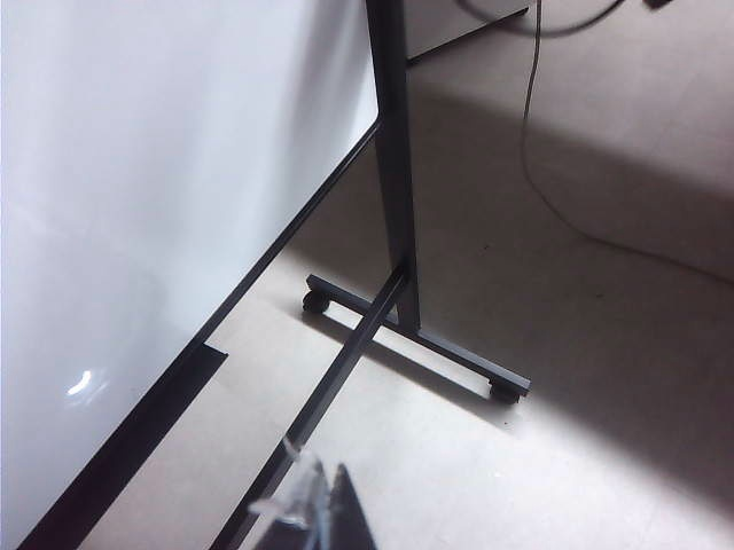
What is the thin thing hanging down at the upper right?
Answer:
a cable
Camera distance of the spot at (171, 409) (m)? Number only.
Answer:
0.427
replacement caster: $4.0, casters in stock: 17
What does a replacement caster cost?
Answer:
$4.0
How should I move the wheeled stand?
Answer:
Hold its frame and roll it slowly, keeping the wheels clear of the cable.
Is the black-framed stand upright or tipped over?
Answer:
upright
